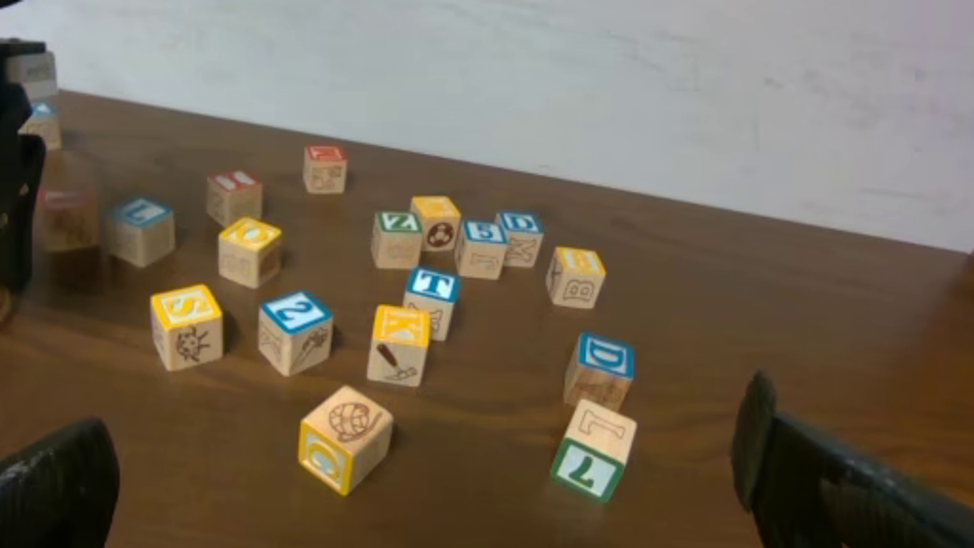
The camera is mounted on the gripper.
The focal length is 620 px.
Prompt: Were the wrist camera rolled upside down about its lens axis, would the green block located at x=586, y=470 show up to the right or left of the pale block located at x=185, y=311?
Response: left

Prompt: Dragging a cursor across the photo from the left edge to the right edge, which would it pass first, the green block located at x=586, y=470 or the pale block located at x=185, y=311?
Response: the pale block

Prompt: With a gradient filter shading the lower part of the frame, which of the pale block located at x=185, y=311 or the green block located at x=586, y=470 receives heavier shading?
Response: the green block

